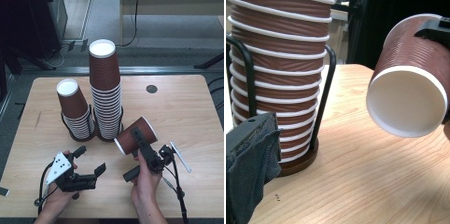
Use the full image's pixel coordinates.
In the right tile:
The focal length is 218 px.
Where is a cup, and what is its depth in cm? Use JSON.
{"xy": [411, 83], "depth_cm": 15.2}
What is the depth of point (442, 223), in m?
0.219
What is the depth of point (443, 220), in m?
0.223
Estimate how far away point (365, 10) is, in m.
1.405
